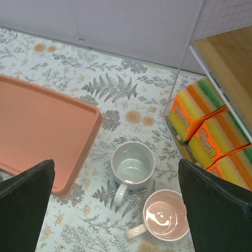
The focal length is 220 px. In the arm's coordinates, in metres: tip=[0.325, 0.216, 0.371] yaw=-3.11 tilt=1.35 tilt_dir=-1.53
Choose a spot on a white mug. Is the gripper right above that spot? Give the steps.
White mug: at (132, 163)
Where the gripper would land: (125, 221)
Gap right in the image ≈ 0.018 m
Gap up in the image ≈ 0.128 m
Image right, in the arm's axes = (cos(yaw), sin(yaw)) = (cos(-3.11), sin(-3.11)) = (-1.000, -0.032)
Image up, in the arm's axes = (-sin(yaw), cos(yaw)) = (0.032, -1.000)
Move = gap right × image right + gap up × image up = 0.018 × (-1.000, -0.032) + 0.128 × (0.032, -1.000) = (-0.014, -0.129) m
Goal = tip + move = (0.325, 0.216) + (-0.014, -0.129) = (0.311, 0.087) m
Length of the move = √((-0.014)² + (-0.129)²) = 0.130 m
Lined up (within 0.02 m)? 0.130 ≥ 0.02, so no
